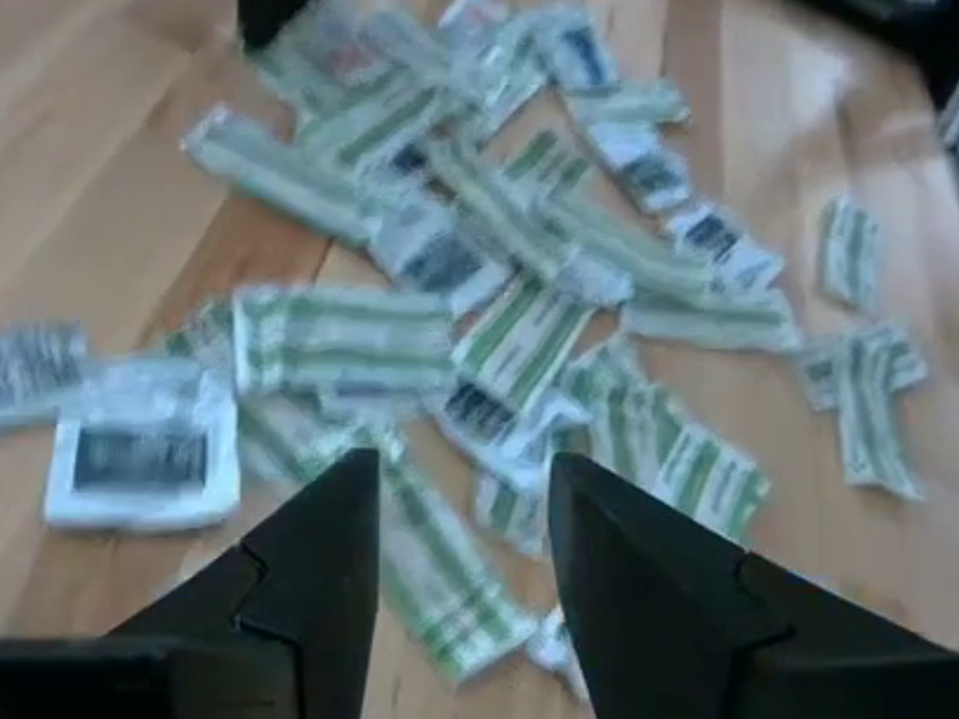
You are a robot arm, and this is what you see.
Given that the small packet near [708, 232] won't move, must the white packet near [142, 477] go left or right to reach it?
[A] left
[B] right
B
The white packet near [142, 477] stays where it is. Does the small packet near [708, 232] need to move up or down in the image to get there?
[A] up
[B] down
B
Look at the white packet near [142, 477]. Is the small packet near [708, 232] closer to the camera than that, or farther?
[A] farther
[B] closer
A
